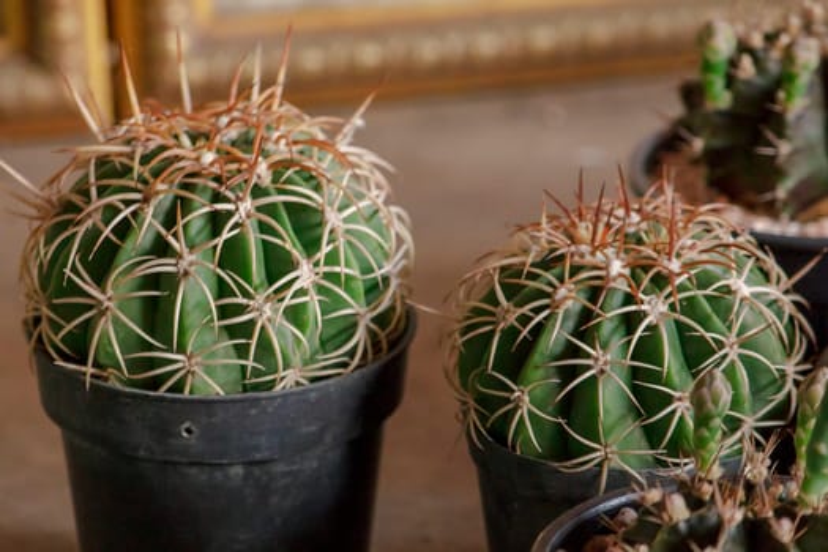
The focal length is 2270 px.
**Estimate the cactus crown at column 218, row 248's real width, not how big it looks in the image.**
0.090 metres

